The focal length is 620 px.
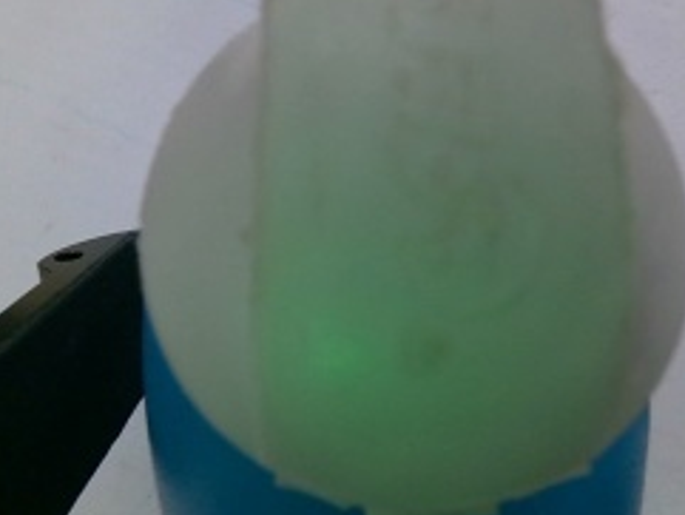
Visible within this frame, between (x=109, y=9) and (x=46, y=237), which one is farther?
(x=109, y=9)

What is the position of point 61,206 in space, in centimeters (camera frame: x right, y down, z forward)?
(-10.5, -1.9, 23.6)

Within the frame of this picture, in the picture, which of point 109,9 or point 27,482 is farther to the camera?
point 109,9

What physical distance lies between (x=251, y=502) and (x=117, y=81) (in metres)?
0.214

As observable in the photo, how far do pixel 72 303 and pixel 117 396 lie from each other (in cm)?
1.8

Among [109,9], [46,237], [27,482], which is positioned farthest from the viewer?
[109,9]

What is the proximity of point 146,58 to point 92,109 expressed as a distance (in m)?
0.030

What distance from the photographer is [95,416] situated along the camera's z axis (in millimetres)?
85

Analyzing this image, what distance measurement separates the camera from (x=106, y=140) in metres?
0.243

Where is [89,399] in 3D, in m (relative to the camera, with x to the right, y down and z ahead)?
(-0.033, 0.019, 0.084)

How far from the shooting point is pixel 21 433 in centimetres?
7.1

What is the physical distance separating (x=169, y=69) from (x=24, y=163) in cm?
6.6

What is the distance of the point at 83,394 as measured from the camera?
0.272 feet

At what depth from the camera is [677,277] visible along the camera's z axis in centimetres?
21.7

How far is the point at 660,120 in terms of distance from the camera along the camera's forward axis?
0.787ft

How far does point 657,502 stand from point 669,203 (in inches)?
4.20

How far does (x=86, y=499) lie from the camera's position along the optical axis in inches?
8.19

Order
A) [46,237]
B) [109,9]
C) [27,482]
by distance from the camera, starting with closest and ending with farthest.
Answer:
1. [27,482]
2. [46,237]
3. [109,9]

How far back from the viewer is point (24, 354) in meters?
0.072

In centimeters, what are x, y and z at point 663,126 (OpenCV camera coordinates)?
(13.0, -5.3, 23.9)

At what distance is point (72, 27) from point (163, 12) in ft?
0.121

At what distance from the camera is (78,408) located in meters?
0.082
